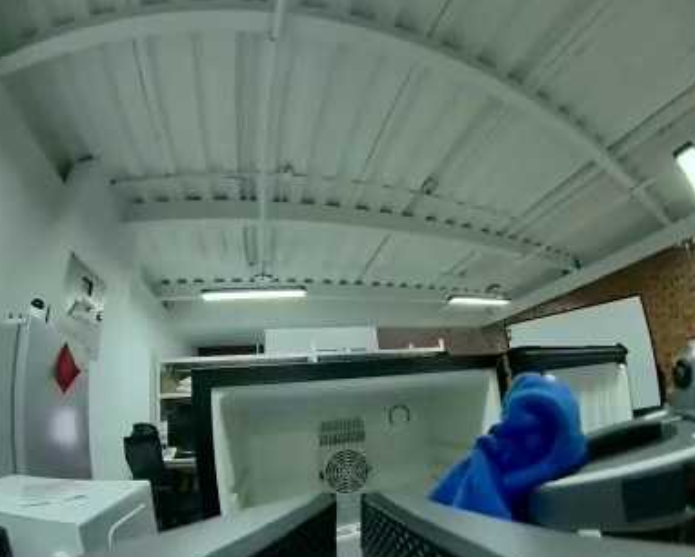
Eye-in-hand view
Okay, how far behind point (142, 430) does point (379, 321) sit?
239 centimetres

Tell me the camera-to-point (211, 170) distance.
203 centimetres

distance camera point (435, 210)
272 centimetres

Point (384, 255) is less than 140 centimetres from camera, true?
no

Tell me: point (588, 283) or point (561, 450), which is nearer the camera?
point (561, 450)

